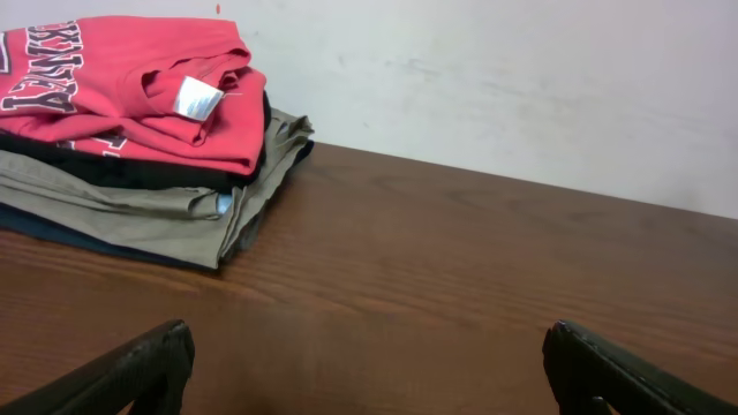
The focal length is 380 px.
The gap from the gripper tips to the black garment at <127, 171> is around 334 mm.
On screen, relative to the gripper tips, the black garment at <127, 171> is higher.
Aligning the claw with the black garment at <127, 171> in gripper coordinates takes 222 mm left and 46 mm down.
